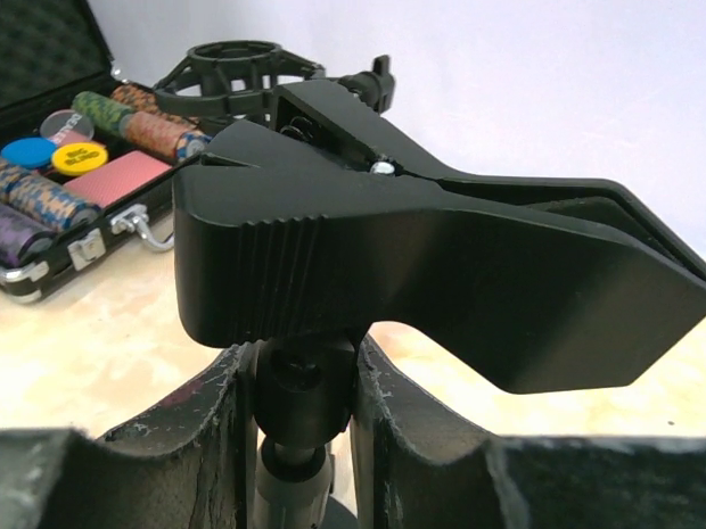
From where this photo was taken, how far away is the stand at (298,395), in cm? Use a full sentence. The estimated depth of the stand at (298,395) from the camera is 10.9 cm.
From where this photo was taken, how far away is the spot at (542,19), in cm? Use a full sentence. From where the picture was taken, the spot at (542,19) is about 46.1 cm away.
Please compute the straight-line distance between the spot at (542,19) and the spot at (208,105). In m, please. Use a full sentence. Measured point to point, the spot at (542,19) and the spot at (208,105) are 0.360 m apart.
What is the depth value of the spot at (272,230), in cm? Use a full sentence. The camera is separated from the spot at (272,230) by 7.1 cm.
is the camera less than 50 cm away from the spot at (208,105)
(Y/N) Y
